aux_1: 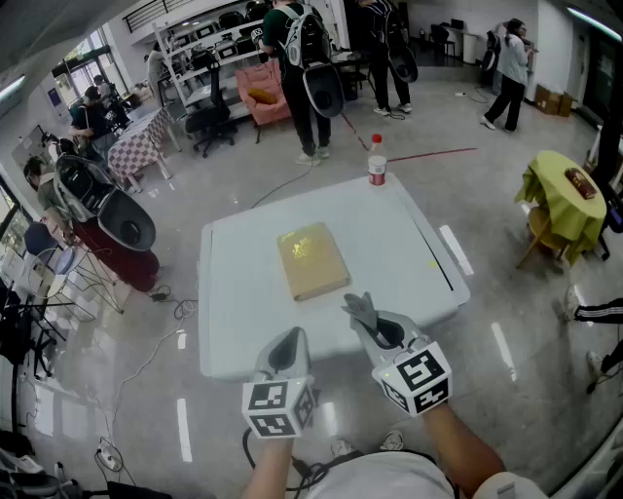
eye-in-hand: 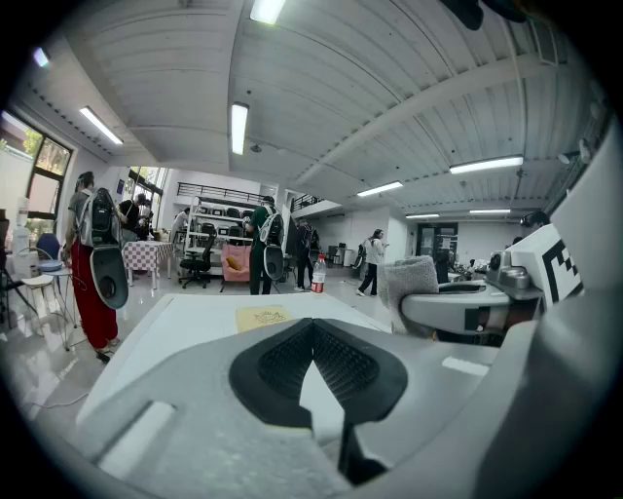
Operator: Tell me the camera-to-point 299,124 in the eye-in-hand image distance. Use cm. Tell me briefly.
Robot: Roughly 189.7 cm.
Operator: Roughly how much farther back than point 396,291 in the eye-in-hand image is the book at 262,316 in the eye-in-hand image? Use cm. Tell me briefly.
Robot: The book at 262,316 in the eye-in-hand image is farther by 27.6 cm.
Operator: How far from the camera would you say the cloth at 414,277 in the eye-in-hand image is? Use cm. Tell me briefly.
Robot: It's roughly 12.3 cm from the lens.
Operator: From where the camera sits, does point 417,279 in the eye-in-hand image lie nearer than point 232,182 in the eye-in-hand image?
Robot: yes
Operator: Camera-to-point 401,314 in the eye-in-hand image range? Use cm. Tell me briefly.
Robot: Roughly 12.5 cm from the viewpoint.
